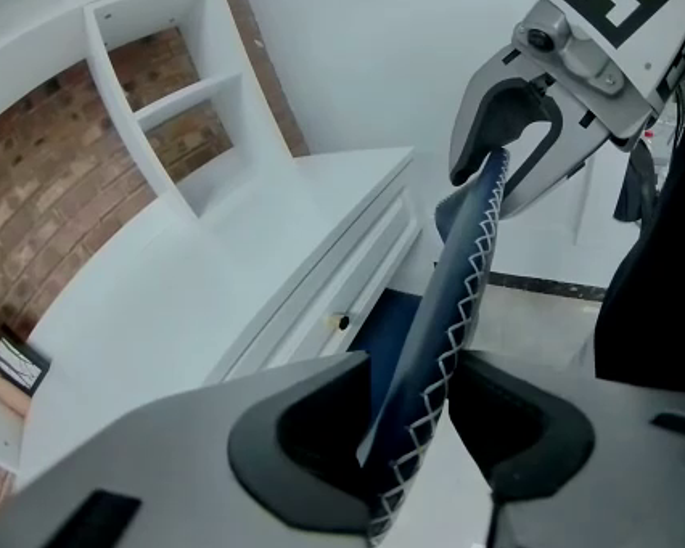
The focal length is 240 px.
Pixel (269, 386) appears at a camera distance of 3.1 inches.
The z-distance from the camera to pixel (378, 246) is 14.7 inches.
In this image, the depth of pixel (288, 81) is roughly 31.1 inches.
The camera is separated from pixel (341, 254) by 12.4 inches.
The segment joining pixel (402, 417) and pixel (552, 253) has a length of 35.9 inches.
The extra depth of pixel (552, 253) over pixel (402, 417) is 22.1 inches.
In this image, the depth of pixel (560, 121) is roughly 3.4 inches.
